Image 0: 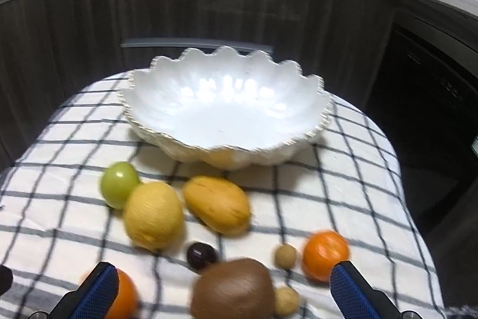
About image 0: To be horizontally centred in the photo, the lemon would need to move right.
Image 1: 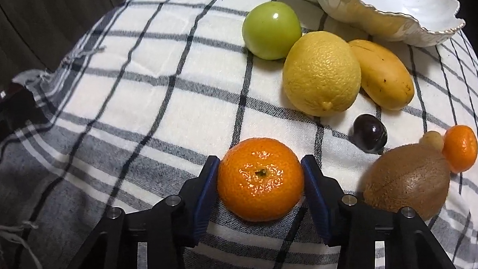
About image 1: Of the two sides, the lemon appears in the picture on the right.
